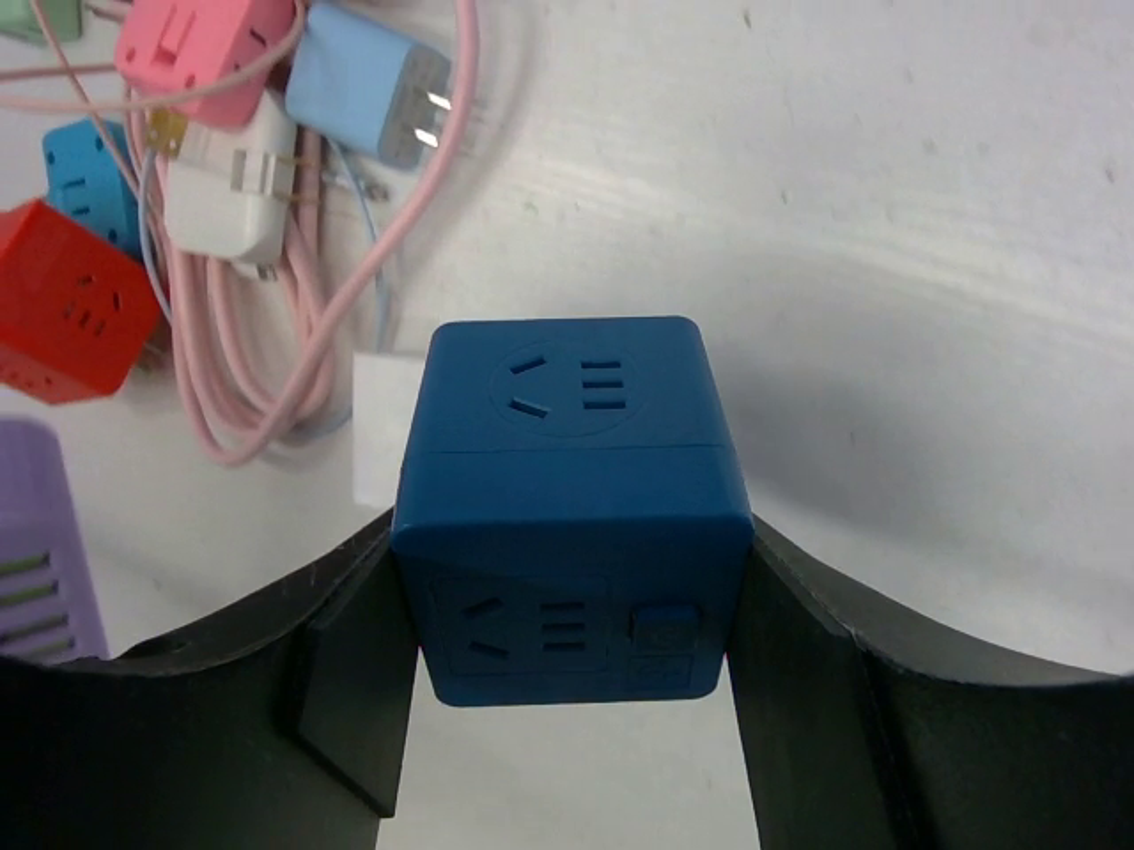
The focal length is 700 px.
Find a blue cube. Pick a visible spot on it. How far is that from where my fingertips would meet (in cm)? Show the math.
Where the fingertips would meet: at (574, 520), depth ≈ 14.9 cm
Blue cube: at (573, 539), depth ≈ 11.1 cm
Ahead = object depth - fingertip depth = 11.1 - 14.9 = -3.8 cm
Right of the fingertips ≈ 0.0 cm
Down from the fingertips ≈ -0.2 cm
Distance = √(ahead² + right² + down²) = √((-3.8)² + 0.0² + (-0.2)²) = 3.8 cm
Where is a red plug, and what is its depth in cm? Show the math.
Pixel: (77, 300)
Edge pixels: (79, 225), (79, 399)
Span in pixels = 399 - 225 = 174 px
Actual span ≈ 7.1 cm
Depth = focal length × actual span / span in pixels = 700 × 7.1 / 174 = 28.6 cm
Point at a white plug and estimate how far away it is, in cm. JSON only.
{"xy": [231, 181], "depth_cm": 25.3}
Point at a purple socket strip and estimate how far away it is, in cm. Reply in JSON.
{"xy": [48, 610], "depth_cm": 14.5}
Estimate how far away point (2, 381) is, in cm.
29.0
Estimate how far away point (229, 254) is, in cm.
25.6
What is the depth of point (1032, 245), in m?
0.185
